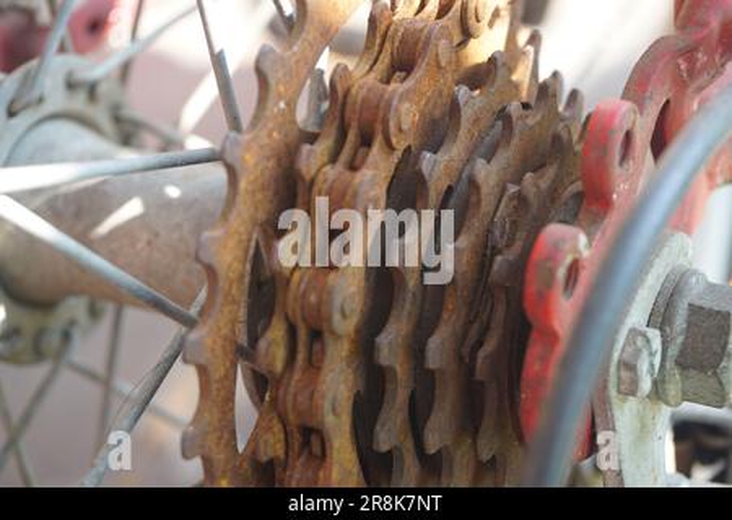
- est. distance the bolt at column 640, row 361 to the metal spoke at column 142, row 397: 2.7 inches
